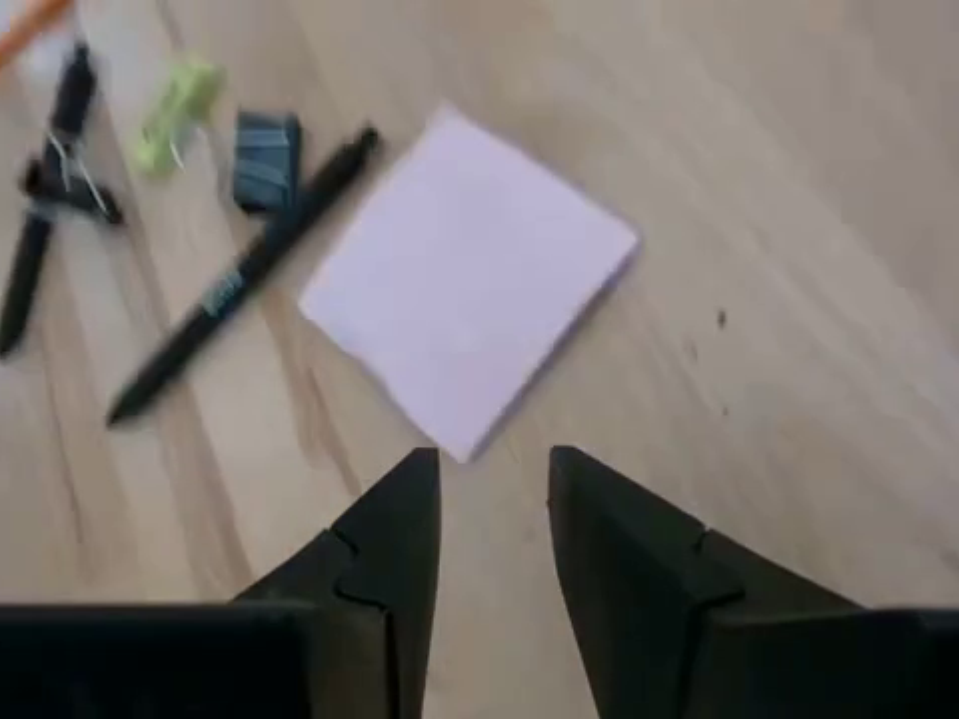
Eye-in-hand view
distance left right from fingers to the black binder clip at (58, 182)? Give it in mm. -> To line the gripper up with the black binder clip at (58, 182), it needs to move 165 mm to the left.
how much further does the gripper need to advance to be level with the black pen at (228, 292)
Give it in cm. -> For the fingertips to be even with the black pen at (228, 292), the arm must advance 11.6 cm.
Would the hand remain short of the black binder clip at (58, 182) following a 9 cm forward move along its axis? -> Yep.
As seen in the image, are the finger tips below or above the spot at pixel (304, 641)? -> The finger tips appear above the spot at pixel (304, 641) in the image.
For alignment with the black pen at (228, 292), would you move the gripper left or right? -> From the hand's current position, the black pen at (228, 292) is to the left.
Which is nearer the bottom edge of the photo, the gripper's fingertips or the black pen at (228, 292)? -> The gripper's fingertips are closer to the bottom edge than the black pen at (228, 292).
